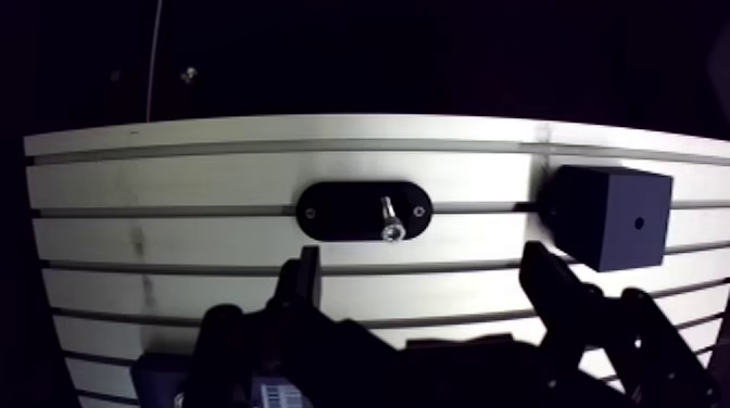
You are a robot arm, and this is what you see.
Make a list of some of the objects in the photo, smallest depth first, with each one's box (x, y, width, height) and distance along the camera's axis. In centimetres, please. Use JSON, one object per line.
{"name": "black box", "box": [538, 166, 134, 105], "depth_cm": 26.2}
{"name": "metal bolt", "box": [381, 196, 25, 46], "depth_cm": 27.8}
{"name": "metal bolt", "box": [180, 67, 18, 18], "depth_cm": 30.3}
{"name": "black oval plate", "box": [295, 181, 138, 61], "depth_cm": 31.3}

